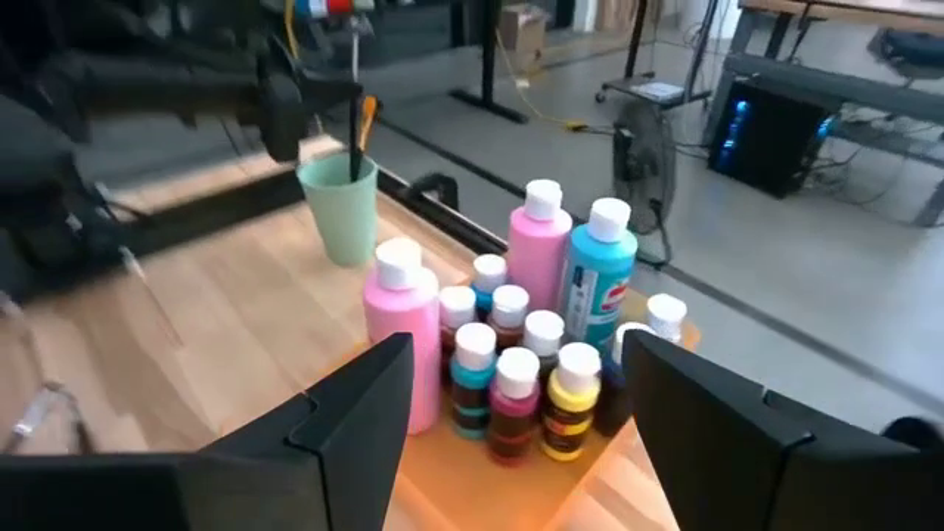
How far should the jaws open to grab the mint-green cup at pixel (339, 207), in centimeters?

Roughly 6.7 centimeters.

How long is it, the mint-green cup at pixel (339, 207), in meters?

0.124 meters.

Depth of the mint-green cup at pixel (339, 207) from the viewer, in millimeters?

That's 493 millimeters.

